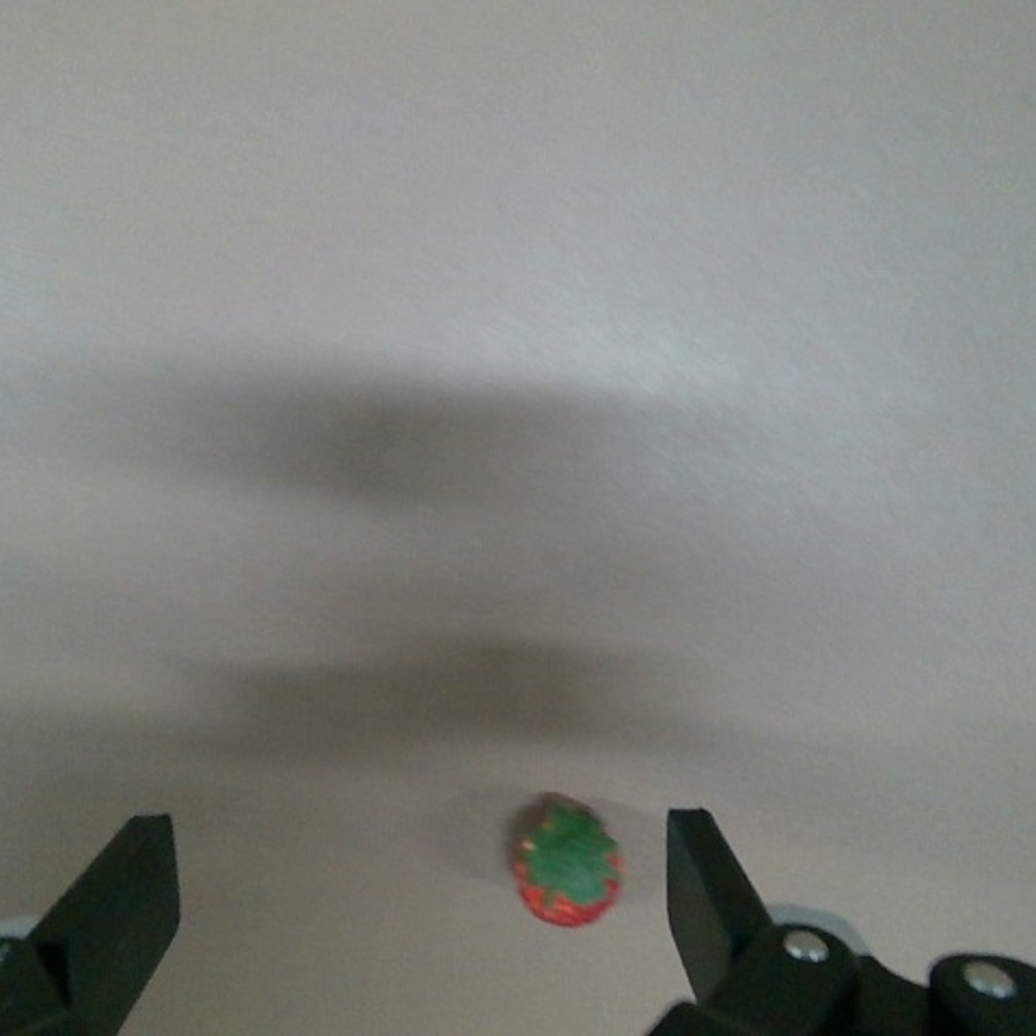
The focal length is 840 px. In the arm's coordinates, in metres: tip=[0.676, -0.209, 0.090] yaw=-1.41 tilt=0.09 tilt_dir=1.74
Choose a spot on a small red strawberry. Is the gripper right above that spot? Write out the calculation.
Small red strawberry: pixel (566, 857)
Where the gripper would land: (468, 678)
Gap right in the picture ≈ 0.030 m
Gap up in the picture ≈ -0.046 m
Picture right, in the arm's axes = (cos(yaw), sin(yaw)) = (cos(-1.41), sin(-1.41)) = (0.160, -0.987)
Picture up, in the arm's axes = (-sin(yaw), cos(yaw)) = (0.987, 0.160)
Move = gap right × picture right + gap up × picture up = 0.030 × (0.160, -0.987) + (-0.046) × (0.987, 0.160) = (-0.041, -0.037) m
New position = tip + move = (0.676, -0.209) + (-0.041, -0.037) = (0.635, -0.246) m
Length of the move = √((-0.041)² + (-0.037)²) = 0.055 m
Lined up (within 0.02 m)? 0.055 ≥ 0.02, so no
